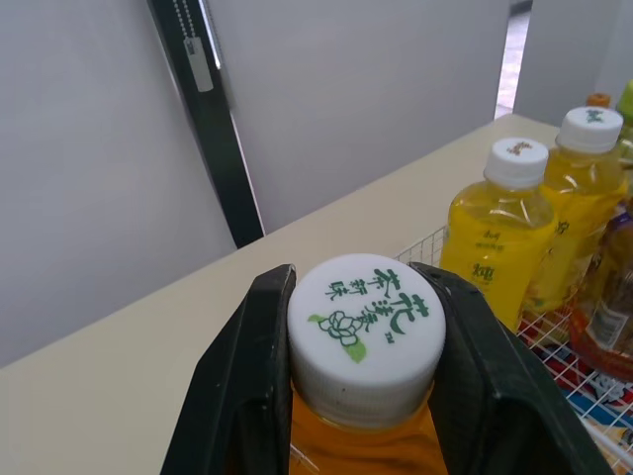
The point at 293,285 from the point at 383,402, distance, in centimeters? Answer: 3.2 cm
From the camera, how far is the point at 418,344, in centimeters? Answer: 6.9 cm
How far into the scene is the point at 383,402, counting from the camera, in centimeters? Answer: 6.8 cm
